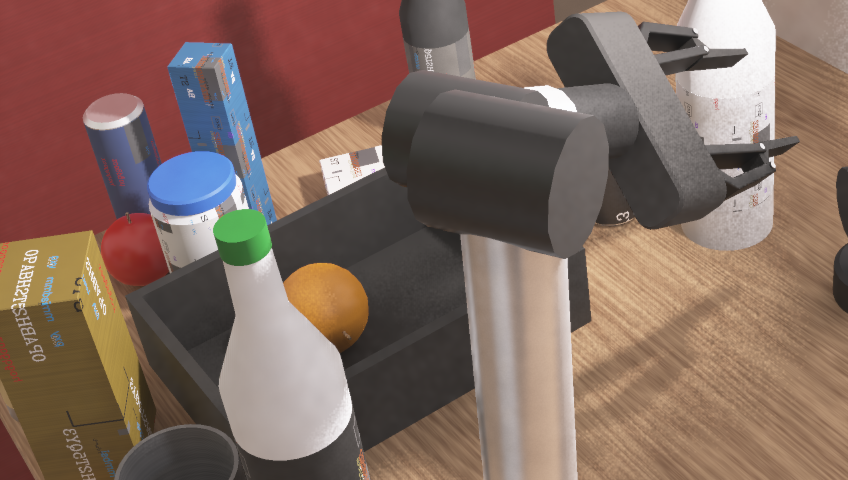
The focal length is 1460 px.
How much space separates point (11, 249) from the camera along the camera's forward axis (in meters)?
1.03

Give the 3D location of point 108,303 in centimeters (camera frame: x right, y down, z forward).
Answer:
(-22.7, 4.6, 105.2)

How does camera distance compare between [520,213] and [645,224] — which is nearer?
[520,213]

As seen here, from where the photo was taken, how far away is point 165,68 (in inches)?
62.11

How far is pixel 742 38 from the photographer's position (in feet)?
3.56

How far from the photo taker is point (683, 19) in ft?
3.63

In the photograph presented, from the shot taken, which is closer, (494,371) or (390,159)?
(494,371)

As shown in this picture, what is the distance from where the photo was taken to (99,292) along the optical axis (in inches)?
40.63

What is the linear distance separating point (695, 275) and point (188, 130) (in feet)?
1.43

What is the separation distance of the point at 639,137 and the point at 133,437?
0.43 meters

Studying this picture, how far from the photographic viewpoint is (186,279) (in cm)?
115.9

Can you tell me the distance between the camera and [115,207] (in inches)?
51.11

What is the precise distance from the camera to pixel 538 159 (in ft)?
2.14

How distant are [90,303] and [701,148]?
1.395 feet

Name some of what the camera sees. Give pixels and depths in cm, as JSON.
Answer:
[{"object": "can", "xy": [123, 150], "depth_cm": 125.1}, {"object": "box", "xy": [220, 115], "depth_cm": 119.7}]

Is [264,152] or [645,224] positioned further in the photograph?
[264,152]

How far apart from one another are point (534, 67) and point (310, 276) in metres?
0.43

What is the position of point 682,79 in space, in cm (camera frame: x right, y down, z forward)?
(19.9, -12.4, 112.5)
